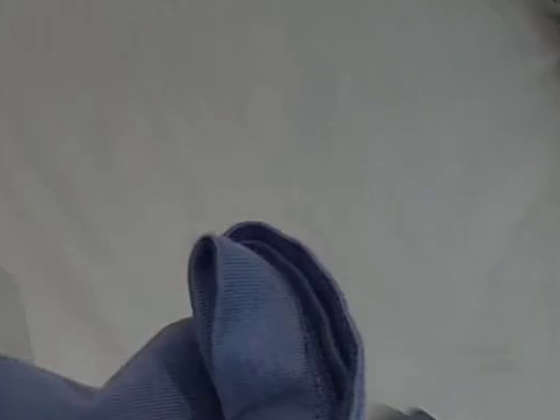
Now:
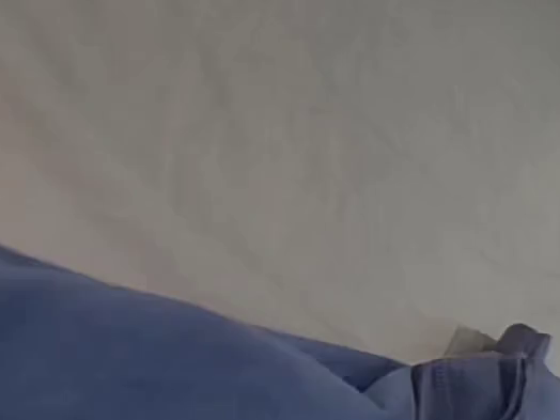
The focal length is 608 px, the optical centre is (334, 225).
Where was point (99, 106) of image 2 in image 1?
[129, 265]
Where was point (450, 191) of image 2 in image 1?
[386, 292]
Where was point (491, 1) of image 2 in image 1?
[446, 85]
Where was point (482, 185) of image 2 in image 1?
[415, 281]
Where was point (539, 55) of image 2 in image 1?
[485, 133]
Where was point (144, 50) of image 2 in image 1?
[159, 209]
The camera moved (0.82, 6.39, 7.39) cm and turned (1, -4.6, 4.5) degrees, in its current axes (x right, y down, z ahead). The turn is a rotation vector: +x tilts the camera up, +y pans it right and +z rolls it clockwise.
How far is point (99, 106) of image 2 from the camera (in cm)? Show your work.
Match in image 1: (129, 265)
Lens distortion: too large to triangulate
Depth: about 17.7 cm
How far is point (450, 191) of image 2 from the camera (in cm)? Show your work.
Match in image 1: (386, 292)
Lens distortion: small
Without the rotation = (386, 292) rotated by (-1, 4.6, -4.5) degrees = (441, 297)
Disparity in y = 297 - 191 = 106 px
Pixels from centre = 297 - 225 = 72 px
Depth = (focal length * move down - pixels from centre * move ahead) / disparity = (608 * 6.39 - 72 * 7.39) / 106 = (3885.12 - 532.08) / 106 = 3353.04 / 106 = 31.6 cm
